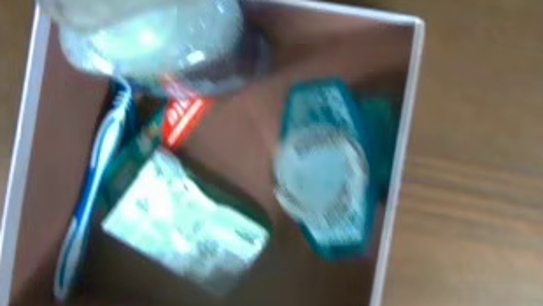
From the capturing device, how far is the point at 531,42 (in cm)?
33.7

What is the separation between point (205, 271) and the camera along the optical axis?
0.351 m

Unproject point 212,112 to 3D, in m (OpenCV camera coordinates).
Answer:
(-0.037, -0.026, 0.375)

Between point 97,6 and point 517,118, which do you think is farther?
point 517,118

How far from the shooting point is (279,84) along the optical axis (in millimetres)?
366

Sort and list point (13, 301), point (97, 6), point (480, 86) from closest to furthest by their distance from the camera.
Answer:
point (97, 6)
point (13, 301)
point (480, 86)

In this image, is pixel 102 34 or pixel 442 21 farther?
pixel 442 21

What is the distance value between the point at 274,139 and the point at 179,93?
0.072 metres

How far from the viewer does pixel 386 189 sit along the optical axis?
0.998ft

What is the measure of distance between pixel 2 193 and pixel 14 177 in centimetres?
11.7

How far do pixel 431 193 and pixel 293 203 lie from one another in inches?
7.40

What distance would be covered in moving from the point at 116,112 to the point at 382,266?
19.1 cm

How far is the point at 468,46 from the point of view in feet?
1.129

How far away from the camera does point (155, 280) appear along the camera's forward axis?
0.386 metres

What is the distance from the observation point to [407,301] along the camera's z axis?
0.359 metres

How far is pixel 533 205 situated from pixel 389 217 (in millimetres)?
130

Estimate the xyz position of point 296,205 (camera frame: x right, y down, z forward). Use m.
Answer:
(0.009, 0.017, 0.190)

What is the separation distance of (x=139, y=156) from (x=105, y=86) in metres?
0.053

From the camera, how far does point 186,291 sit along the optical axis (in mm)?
382

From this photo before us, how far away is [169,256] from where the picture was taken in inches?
13.63

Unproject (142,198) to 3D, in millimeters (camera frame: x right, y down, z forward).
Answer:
(-72, 26, 338)

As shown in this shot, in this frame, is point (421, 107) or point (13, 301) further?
point (421, 107)

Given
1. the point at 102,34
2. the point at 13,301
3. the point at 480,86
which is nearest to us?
the point at 102,34
